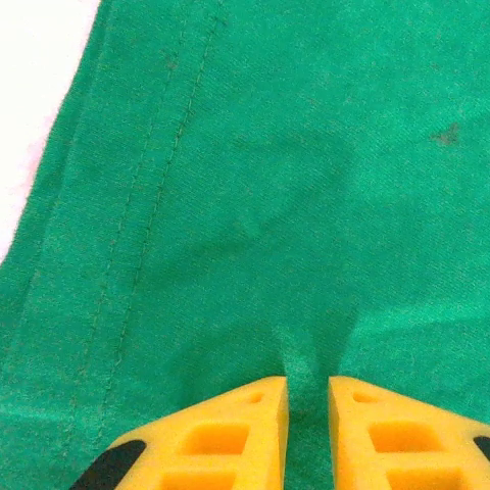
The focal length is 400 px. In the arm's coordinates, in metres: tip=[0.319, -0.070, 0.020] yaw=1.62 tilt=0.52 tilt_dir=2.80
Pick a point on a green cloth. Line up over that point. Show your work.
Green cloth: at (377, 191)
Where the gripper would land: (306, 396)
Offset right in the image ~ 0.017 m
Offset up in the image ~ 0.048 m
Image right, in the arm's axes = (cos(yaw), sin(yaw)) = (cos(1.62), sin(1.62)) = (-0.049, 0.999)
Image up, in the arm's axes = (-sin(yaw), cos(yaw)) = (-0.999, -0.049)
Move = offset right * image right + offset up * image up = 0.017 * (-0.049, 0.999) + 0.048 * (-0.999, -0.049) = (-0.049, 0.015) m
New position = tip + move = (0.319, -0.070) + (-0.049, 0.015) = (0.270, -0.055) m
Length of the move = sqrt((-0.049)**2 + 0.015**2) = 0.051 m
Already lined up (within 0.02 m)? 0.051 >= 0.02, so no
